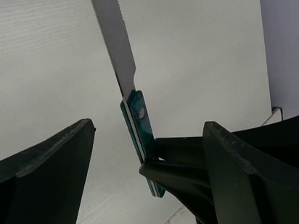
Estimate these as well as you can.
In the gripper's forward direction, the gap from the tips to the serrated silver blade seen at (106,5) measures 0.8 cm.
With respect to the gripper tips, the lateral displacement of the serrated silver blade seen at (106,5) is 1.4 cm left.
